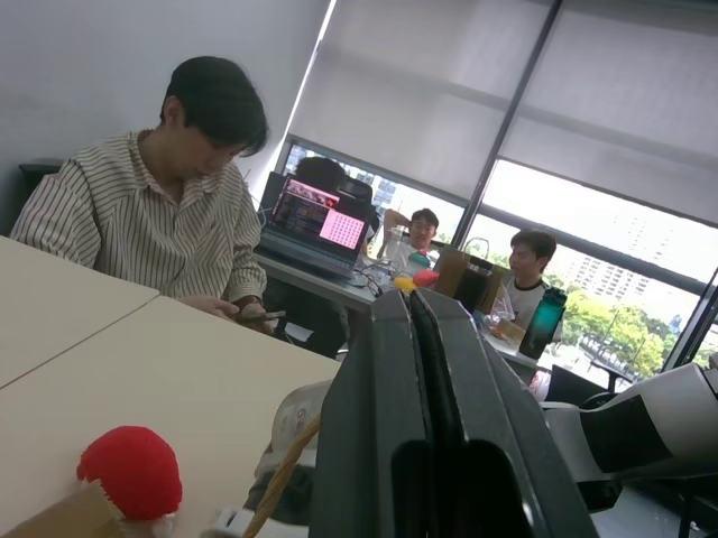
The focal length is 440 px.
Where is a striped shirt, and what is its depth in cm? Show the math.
Pixel: (101, 213)
Edge pixels: (44, 179), (254, 247)
Size in pixels = sqrt((254 - 44)^2 + (247 - 179)^2) = 221 px
Physical size: about 46.0 cm
Distance = focal length * physical size / size in pixels = 440 * 46.0 / 221 = 91.6 cm
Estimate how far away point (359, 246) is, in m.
1.559
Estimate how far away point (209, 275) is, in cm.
100.9
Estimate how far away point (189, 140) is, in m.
0.873
